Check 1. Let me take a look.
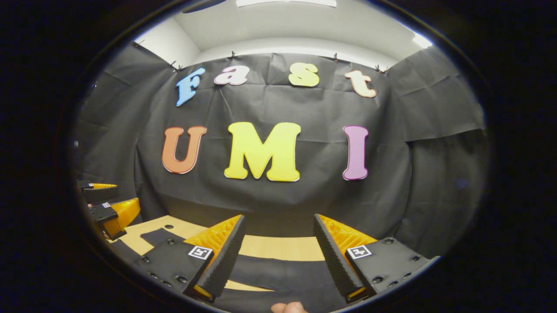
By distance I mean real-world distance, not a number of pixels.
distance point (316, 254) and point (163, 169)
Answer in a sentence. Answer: They're about 36.4 inches apart.
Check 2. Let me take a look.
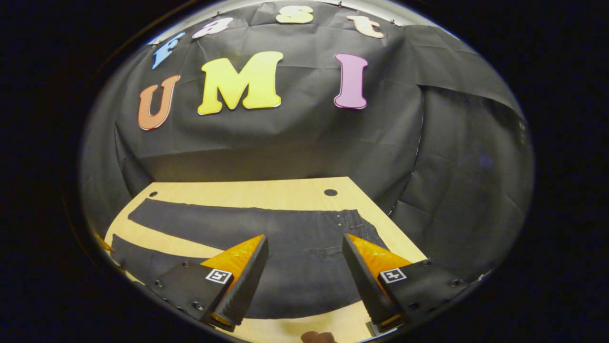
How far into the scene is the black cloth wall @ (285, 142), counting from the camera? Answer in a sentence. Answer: The depth is 24.6 inches.
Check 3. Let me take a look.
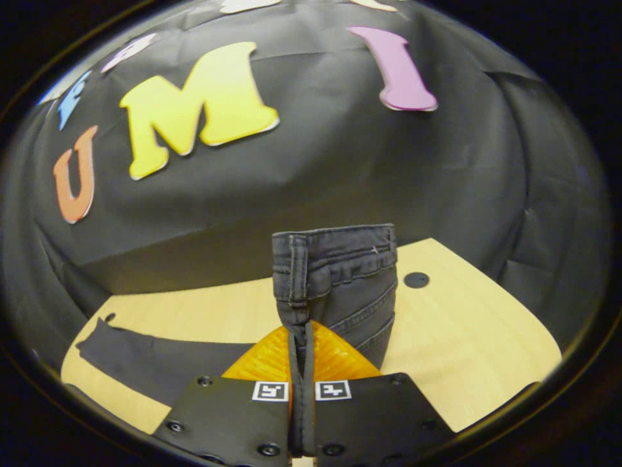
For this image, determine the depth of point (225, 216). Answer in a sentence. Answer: The camera is 16.4 inches from point (225, 216).
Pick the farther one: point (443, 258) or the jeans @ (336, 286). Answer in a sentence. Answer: It would be point (443, 258).
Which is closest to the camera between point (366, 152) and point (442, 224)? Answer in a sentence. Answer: It's point (366, 152).
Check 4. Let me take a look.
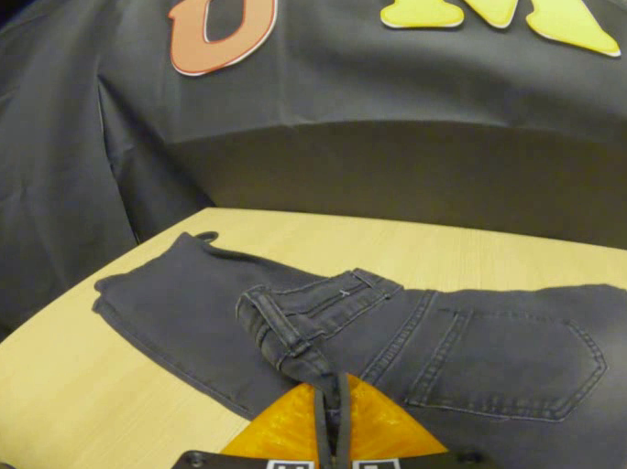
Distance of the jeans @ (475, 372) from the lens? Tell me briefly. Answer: Roughly 6.2 inches from the viewpoint.
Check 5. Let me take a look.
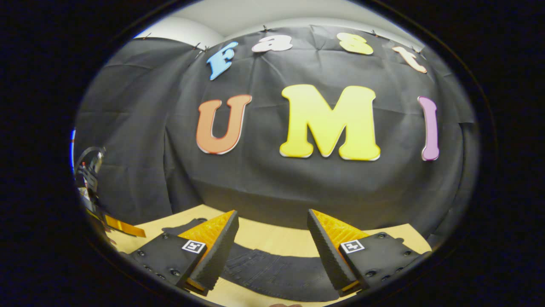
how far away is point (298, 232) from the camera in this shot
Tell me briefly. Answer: About 21.4 inches from the camera.
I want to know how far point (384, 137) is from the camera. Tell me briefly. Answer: About 15.0 inches from the camera.
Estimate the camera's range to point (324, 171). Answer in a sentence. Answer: I'd estimate 18.6 inches.
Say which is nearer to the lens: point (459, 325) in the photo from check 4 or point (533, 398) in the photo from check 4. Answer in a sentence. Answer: Pretty sure it's point (533, 398) in the photo from check 4.
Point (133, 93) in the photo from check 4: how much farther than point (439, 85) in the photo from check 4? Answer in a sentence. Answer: I'd say 9.3 inches.
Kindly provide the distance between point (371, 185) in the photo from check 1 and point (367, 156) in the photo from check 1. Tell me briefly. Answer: About 7.5 inches apart.
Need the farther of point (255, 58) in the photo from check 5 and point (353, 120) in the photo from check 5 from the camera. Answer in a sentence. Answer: The farther one is point (255, 58) in the photo from check 5.
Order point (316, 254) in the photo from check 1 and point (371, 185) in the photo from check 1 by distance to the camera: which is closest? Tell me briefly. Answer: Point (316, 254) in the photo from check 1, I think.
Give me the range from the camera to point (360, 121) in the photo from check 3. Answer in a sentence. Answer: It's about 14.1 inches away.
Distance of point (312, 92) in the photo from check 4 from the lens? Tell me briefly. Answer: 14.9 inches or so.
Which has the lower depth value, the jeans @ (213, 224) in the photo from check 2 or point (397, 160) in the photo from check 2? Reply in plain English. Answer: The jeans @ (213, 224) in the photo from check 2, by the look of it.
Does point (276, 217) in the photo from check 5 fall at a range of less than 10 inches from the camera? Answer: No.
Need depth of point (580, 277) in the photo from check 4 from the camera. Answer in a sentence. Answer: Its depth is about 10.0 inches.
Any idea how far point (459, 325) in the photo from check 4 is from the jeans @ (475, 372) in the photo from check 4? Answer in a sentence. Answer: I'd say 2.2 inches.
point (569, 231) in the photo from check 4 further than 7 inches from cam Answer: Yes.
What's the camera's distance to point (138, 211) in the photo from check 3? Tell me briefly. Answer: 14.9 inches or so.
